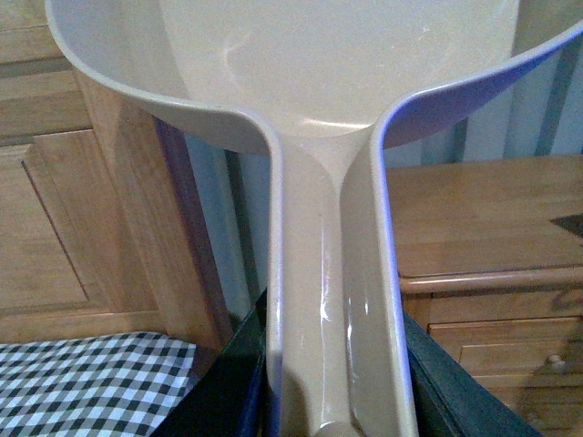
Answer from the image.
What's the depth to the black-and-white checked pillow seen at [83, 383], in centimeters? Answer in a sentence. From where the picture was taken, the black-and-white checked pillow seen at [83, 383] is about 34.7 centimeters away.
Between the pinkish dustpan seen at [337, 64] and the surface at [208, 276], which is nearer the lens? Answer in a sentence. The surface at [208, 276] and the pinkish dustpan seen at [337, 64] differ in depth, and the closer of them is the pinkish dustpan seen at [337, 64].
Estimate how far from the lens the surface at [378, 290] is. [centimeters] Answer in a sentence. The depth of the surface at [378, 290] is 7.6 centimeters.
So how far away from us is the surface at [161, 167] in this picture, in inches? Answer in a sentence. The surface at [161, 167] is at a depth of 13.5 inches.
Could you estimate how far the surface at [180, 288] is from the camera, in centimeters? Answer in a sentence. Looking through the camera, the surface at [180, 288] is about 39.9 centimeters away.
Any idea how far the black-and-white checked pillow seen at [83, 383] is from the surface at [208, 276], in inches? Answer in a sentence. Measured in 3D, the distance from the black-and-white checked pillow seen at [83, 383] to the surface at [208, 276] is 6.3 inches.
